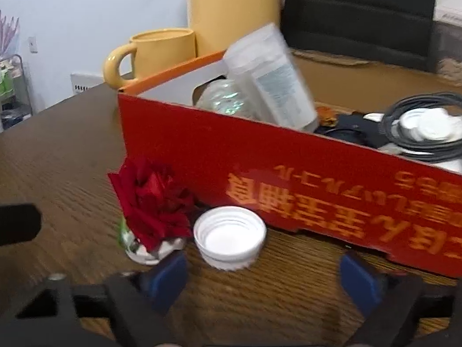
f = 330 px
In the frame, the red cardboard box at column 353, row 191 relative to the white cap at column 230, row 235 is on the right.
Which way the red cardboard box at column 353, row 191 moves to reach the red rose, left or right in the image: left.
